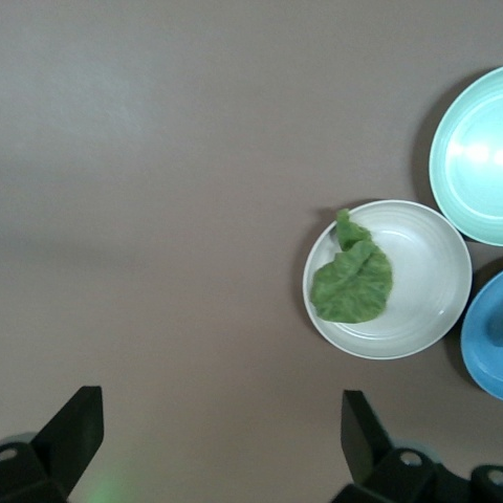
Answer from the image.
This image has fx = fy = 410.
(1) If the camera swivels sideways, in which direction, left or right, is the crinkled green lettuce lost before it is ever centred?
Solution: left
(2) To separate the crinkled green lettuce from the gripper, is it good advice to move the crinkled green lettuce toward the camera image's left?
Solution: no
